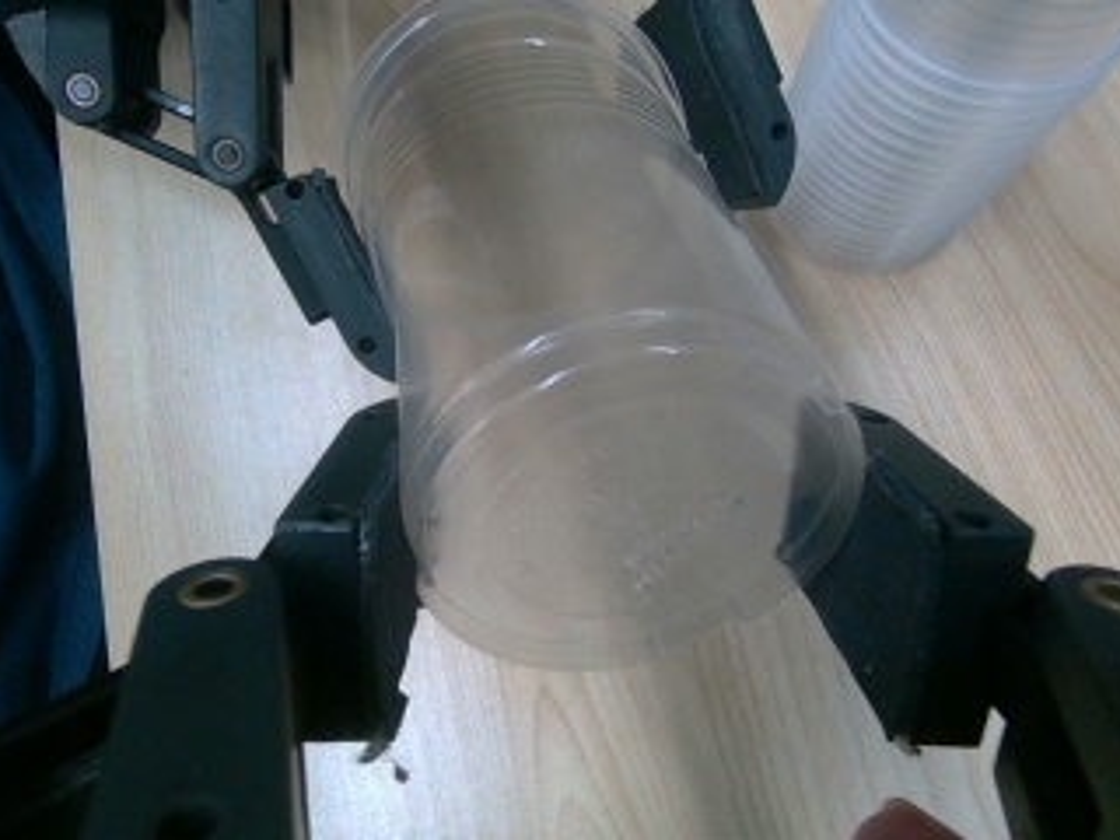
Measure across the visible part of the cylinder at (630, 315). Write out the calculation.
True size ≈ 4.4 cm
Endpoints: (398, 355), (778, 291)
Size in the image = √((778 - 398)² + (355 - 291)²) = 385 px
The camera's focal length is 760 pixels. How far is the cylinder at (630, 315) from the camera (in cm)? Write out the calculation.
Depth = focal length · true size / size in the image = 760 · 4.4 / 385 = 8.7 cm
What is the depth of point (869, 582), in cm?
8.5
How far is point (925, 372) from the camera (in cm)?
24.8
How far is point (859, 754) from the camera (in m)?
0.217
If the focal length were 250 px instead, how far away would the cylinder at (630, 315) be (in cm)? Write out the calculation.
Depth = focal length · true size / size in the image = 250 · 4.4 / 385 = 2.9 cm
